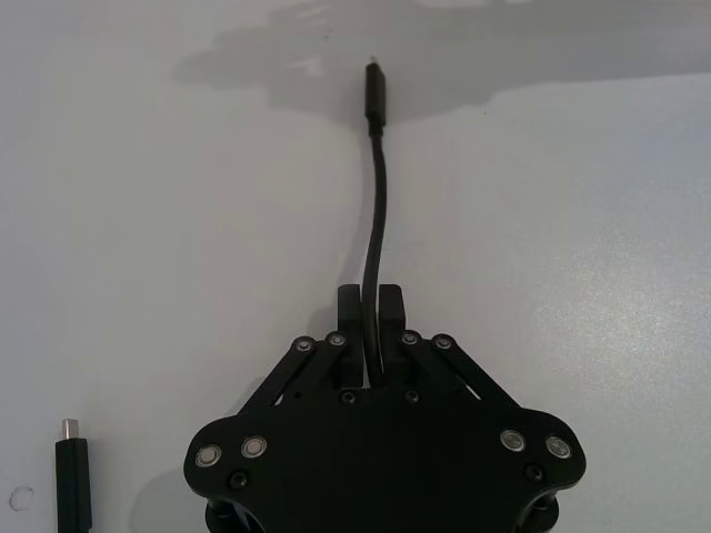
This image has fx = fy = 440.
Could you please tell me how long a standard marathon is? A standard marathon is about 42.2 kilometres long.
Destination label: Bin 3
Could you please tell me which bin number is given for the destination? The destination is bin 3.
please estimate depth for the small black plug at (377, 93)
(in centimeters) 17.9 centimetres.
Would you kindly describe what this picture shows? A black robotic gripper holds a black cable with a connector at its end above a pale surface, with another black connector at the lower left.
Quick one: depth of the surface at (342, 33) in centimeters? 21.0 centimetres.
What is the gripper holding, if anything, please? A black cable
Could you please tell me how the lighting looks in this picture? The lighting is soft and somewhat dim, with shadows across the top and a brighter glare on the right.
